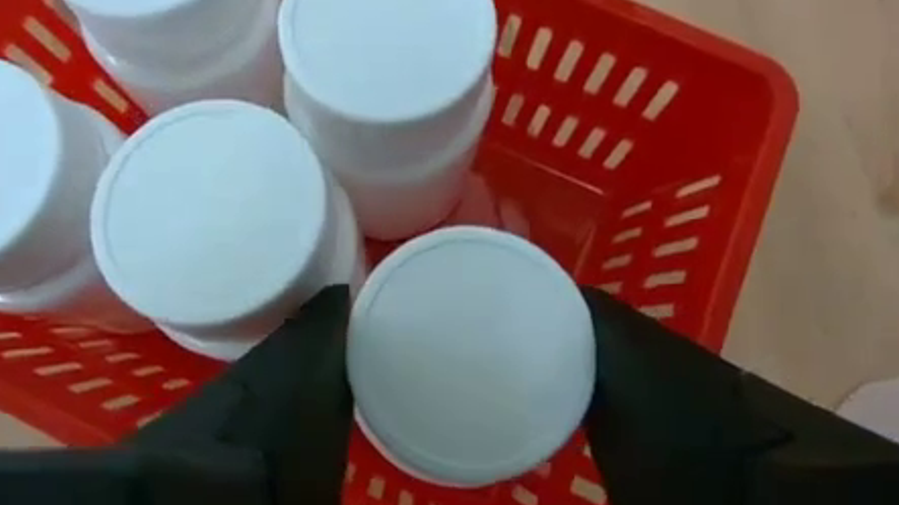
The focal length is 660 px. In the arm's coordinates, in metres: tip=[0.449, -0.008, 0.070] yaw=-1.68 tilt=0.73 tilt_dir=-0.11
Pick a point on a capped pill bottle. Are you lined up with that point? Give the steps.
Capped pill bottle: at (471, 351)
Spot straight below the gripper: (464, 315)
Error right in the image ≈ -0.001 m
Error up in the image ≈ -0.009 m
Image right, in the arm's axes = (cos(yaw), sin(yaw)) = (cos(-1.68), sin(-1.68)) = (-0.109, -0.994)
Image up, in the arm's axes = (-sin(yaw), cos(yaw)) = (0.994, -0.109)
Move = error right · image right + error up · image up = -0.001 · (-0.109, -0.994) + (-0.009) · (0.994, -0.109) = (-0.009, 0.002) m
Goal = tip + move = (0.449, -0.008) + (-0.009, 0.002) = (0.440, -0.006) m
Length of the move = √((-0.009)² + 0.002²) = 0.009 m
Lined up (within 0.02 m)? 0.009 < 0.02, so yes
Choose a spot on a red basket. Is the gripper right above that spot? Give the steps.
Red basket: at (719, 134)
Spot straight below the gripper: (464, 315)
Error right in the image ≈ 0.052 m
Error up in the image ≈ 0.037 m
Image right, in the arm's axes = (cos(yaw), sin(yaw)) = (cos(-1.68), sin(-1.68)) = (-0.109, -0.994)
Image up, in the arm's axes = (-sin(yaw), cos(yaw)) = (0.994, -0.109)
Move = error right · image right + error up · image up = 0.052 · (-0.109, -0.994) + 0.037 · (0.994, -0.109) = (0.031, -0.056) m
Goal = tip + move = (0.449, -0.008) + (0.031, -0.056) = (0.480, -0.064) m
Length of the move = √(0.031² + (-0.056)²) = 0.064 m
Lined up (within 0.02 m)? 0.064 ≥ 0.02, so no
